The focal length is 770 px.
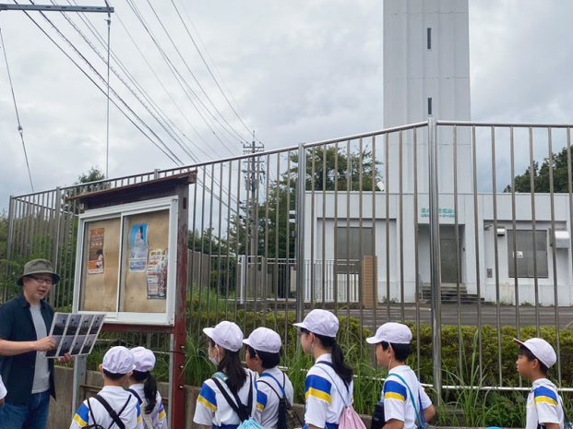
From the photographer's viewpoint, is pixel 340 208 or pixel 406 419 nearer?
pixel 406 419

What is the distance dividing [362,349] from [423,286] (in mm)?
699

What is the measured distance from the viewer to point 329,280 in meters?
6.38

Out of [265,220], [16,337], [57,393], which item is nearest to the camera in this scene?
[16,337]

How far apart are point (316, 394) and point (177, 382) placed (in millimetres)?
2700

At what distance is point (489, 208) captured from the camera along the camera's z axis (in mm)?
5955

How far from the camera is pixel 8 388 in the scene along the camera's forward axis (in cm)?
574

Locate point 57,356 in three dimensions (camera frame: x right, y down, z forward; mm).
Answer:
(-1754, 1085, 5976)

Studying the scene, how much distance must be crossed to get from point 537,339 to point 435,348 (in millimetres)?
905

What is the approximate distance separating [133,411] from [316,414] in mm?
1133

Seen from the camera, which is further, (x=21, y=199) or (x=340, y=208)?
(x=21, y=199)

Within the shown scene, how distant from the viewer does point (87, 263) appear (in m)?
8.02

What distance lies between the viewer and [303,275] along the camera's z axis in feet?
21.3

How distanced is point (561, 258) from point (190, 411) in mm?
3403

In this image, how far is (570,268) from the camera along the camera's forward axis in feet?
18.8

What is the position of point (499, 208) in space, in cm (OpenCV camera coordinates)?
(162, -4, 590)

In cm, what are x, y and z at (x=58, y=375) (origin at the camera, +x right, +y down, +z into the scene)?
(-261, 183, 894)

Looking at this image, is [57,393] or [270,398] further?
[57,393]

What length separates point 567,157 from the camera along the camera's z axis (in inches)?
232

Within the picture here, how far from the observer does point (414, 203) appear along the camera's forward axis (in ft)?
19.4

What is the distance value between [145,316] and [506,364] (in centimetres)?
315

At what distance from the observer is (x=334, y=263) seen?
6355mm

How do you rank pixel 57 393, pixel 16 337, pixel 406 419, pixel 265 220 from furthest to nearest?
1. pixel 57 393
2. pixel 265 220
3. pixel 16 337
4. pixel 406 419
